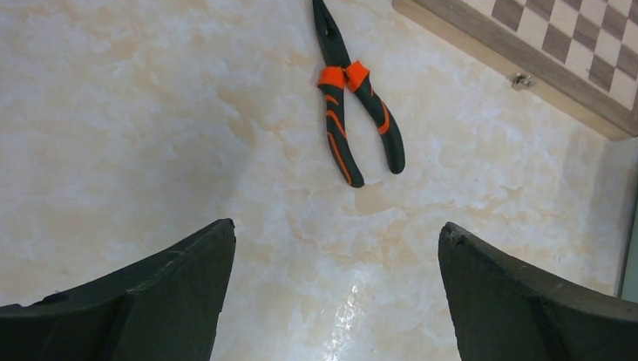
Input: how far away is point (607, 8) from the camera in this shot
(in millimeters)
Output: Roughly 372 mm.
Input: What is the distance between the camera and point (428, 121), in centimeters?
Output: Looks like 33 cm.
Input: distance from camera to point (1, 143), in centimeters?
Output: About 24 cm.
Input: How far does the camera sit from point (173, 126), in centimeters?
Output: Close to 27 cm.
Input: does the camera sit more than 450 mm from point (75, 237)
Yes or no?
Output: No.
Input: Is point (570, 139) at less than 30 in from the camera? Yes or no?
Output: Yes.
